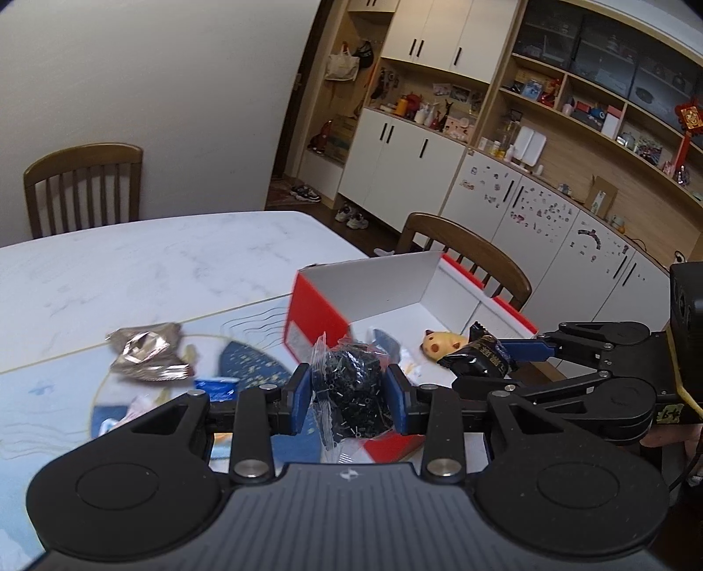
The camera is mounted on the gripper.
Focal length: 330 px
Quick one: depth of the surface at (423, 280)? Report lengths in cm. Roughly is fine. The camera is 54 cm from the surface at (423, 280).
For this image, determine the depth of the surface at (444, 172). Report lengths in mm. 2040 mm.
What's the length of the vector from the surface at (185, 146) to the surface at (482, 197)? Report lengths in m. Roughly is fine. Close to 1.69 m.
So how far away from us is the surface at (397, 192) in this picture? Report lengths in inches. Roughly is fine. Roughly 93 in from the viewpoint.
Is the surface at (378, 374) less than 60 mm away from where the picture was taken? Nope
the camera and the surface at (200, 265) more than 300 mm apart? Yep
